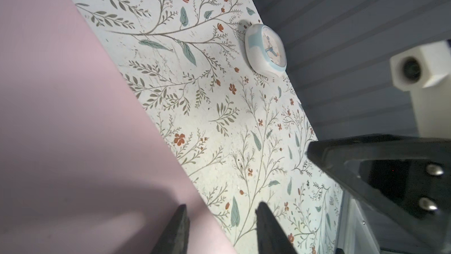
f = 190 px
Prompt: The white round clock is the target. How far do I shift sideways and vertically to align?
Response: Right by 8.1 centimeters, then up by 1.8 centimeters.

